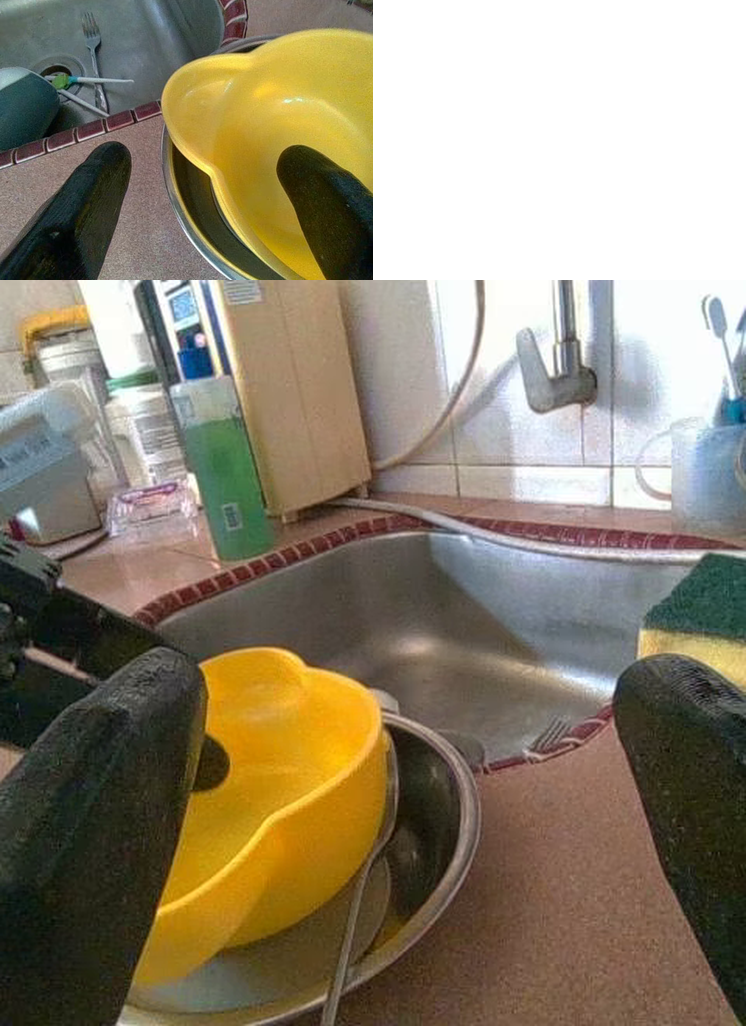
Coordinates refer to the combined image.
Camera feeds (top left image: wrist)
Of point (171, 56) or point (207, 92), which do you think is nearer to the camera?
point (207, 92)

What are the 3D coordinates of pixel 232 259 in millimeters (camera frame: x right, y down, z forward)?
(21, 55, 109)

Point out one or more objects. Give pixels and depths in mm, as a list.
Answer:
- teal cup (21, 104): 263 mm
- fork (92, 37): 364 mm

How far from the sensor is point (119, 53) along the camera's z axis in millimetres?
360

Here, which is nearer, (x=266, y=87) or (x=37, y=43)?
(x=266, y=87)

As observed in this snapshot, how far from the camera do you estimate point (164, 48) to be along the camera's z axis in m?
0.36

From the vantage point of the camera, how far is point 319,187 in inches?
2.94

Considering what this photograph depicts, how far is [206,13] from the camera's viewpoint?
0.23 m

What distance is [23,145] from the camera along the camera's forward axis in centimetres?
16.7

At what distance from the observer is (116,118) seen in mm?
169

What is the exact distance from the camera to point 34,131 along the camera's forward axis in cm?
27.0

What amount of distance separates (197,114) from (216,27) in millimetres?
128

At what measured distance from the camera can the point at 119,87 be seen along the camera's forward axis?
13.57 inches

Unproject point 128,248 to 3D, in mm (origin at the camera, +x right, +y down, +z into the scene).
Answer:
(-34, 65, 142)

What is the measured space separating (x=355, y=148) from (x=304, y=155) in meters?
0.07

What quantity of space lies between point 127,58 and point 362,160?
1.064 feet

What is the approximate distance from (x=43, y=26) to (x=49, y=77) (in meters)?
0.09

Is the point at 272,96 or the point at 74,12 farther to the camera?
the point at 74,12
